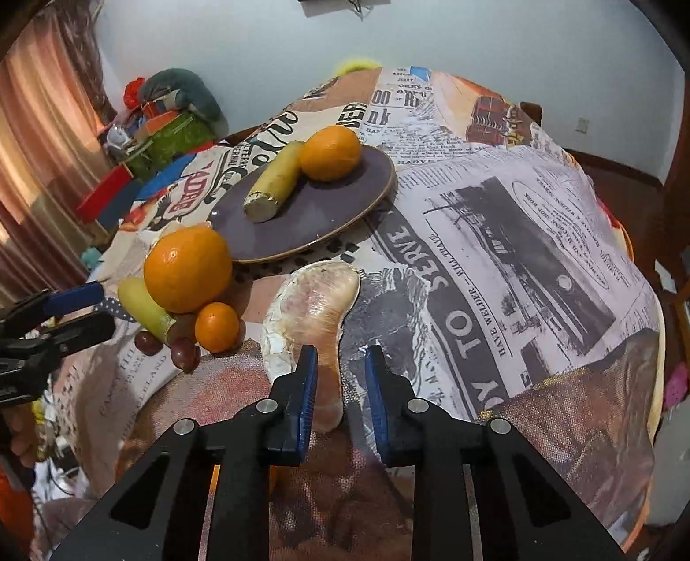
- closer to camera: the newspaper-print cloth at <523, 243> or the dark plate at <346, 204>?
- That would be the newspaper-print cloth.
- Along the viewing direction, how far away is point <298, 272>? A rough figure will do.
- It's about 17 cm away.
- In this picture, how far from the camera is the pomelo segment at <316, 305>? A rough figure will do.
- Its depth is about 16 cm.
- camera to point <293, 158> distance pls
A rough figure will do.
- That's 26 cm.
